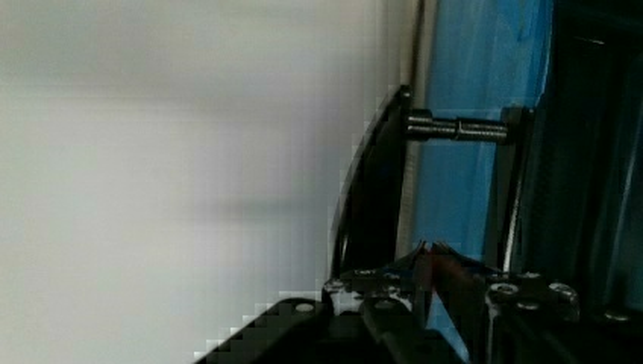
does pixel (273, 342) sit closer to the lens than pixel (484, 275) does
yes
